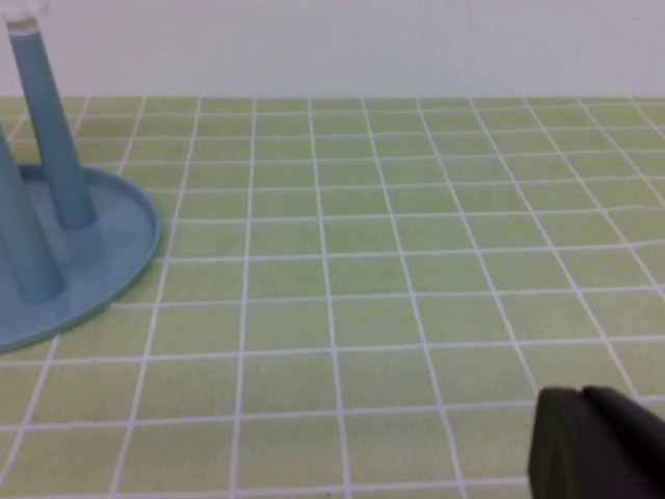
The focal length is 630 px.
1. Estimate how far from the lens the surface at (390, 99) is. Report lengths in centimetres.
~58 centimetres
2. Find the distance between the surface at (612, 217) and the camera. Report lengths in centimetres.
~44 centimetres
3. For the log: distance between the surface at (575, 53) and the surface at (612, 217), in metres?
~0.20 metres
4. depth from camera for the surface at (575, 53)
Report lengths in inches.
~22 inches
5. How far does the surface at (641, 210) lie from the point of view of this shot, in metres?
~0.45 metres
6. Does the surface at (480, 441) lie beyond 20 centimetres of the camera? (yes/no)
yes
